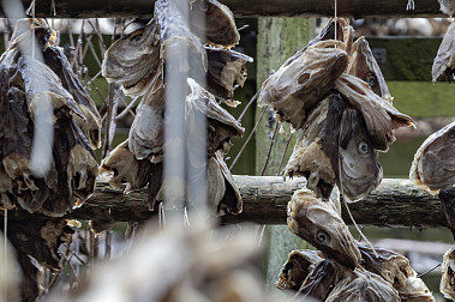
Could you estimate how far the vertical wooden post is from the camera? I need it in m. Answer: 4.10 metres
